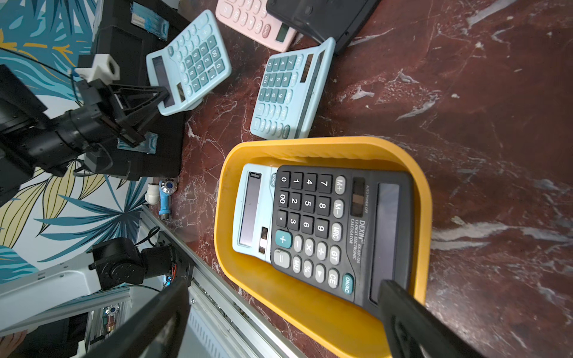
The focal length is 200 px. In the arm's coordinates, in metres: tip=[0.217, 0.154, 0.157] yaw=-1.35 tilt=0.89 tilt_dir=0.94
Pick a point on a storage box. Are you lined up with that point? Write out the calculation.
Storage box: pixel (337, 323)
Spot straight below the gripper: (364, 253)
Offset right in the picture: about -0.022 m
Offset up in the picture: about -0.059 m
Picture right, in the arm's axes = (cos(yaw), sin(yaw)) = (cos(-1.35), sin(-1.35)) = (0.219, -0.976)
Picture up, in the arm's axes = (-sin(yaw), cos(yaw)) = (0.976, 0.219)
Move = offset right * picture right + offset up * picture up = -0.022 * (0.219, -0.976) + (-0.059) * (0.976, 0.219) = (-0.062, 0.009) m
New position = tip + move = (0.217, 0.154) + (-0.062, 0.009) = (0.155, 0.163) m
Distance to move = sqrt((-0.062)^2 + 0.009^2) = 0.063 m
Lined up (within 0.02 m)? 0.063 >= 0.02, so no
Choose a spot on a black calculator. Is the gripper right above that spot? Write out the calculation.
Black calculator: pixel (343, 231)
Spot straight below the gripper: (364, 253)
Offset right in the picture: about -0.018 m
Offset up in the picture: about 0.016 m
Picture right, in the arm's axes = (cos(yaw), sin(yaw)) = (cos(-1.35), sin(-1.35)) = (0.219, -0.976)
Picture up, in the arm's axes = (-sin(yaw), cos(yaw)) = (0.976, 0.219)
Move = offset right * picture right + offset up * picture up = -0.018 * (0.219, -0.976) + 0.016 * (0.976, 0.219) = (0.012, 0.021) m
New position = tip + move = (0.217, 0.154) + (0.012, 0.021) = (0.229, 0.175) m
Distance to move = sqrt(0.012^2 + 0.021^2) = 0.024 m
Lined up (within 0.02 m)? 0.024 >= 0.02, so no
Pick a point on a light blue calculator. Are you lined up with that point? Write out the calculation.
Light blue calculator: pixel (189, 66)
Spot straight below the gripper: (364, 253)
Offset right in the picture: about -0.253 m
Offset up in the picture: about 0.260 m
Picture right, in the arm's axes = (cos(yaw), sin(yaw)) = (cos(-1.35), sin(-1.35)) = (0.219, -0.976)
Picture up, in the arm's axes = (-sin(yaw), cos(yaw)) = (0.976, 0.219)
Move = offset right * picture right + offset up * picture up = -0.253 * (0.219, -0.976) + 0.260 * (0.976, 0.219) = (0.198, 0.304) m
New position = tip + move = (0.217, 0.154) + (0.198, 0.304) = (0.415, 0.458) m
Distance to move = sqrt(0.198^2 + 0.304^2) = 0.363 m
Lined up (within 0.02 m)? 0.363 >= 0.02, so no
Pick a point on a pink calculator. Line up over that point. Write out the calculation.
Pink calculator: pixel (243, 15)
Spot straight below the gripper: (364, 253)
Offset right in the picture: about -0.158 m
Offset up in the picture: about 0.318 m
Picture right, in the arm's axes = (cos(yaw), sin(yaw)) = (cos(-1.35), sin(-1.35)) = (0.219, -0.976)
Picture up, in the arm's axes = (-sin(yaw), cos(yaw)) = (0.976, 0.219)
Move = offset right * picture right + offset up * picture up = -0.158 * (0.219, -0.976) + 0.318 * (0.976, 0.219) = (0.276, 0.224) m
New position = tip + move = (0.217, 0.154) + (0.276, 0.224) = (0.493, 0.378) m
Distance to move = sqrt(0.276^2 + 0.224^2) = 0.355 m
Lined up before the move (within 0.02 m)? 0.355 >= 0.02, so no
